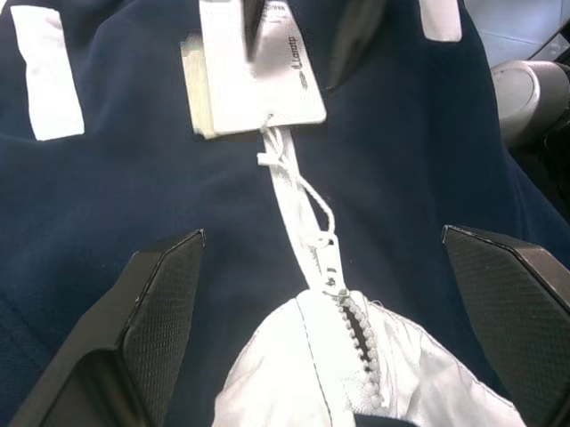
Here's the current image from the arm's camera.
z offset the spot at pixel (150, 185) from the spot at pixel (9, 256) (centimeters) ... 2.5
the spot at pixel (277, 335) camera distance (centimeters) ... 11.8
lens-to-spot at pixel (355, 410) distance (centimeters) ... 10.7
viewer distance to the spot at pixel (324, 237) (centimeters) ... 14.4
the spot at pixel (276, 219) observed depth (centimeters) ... 14.5
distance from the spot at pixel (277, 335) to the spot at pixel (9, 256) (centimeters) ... 9.4
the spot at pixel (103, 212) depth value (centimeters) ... 12.9
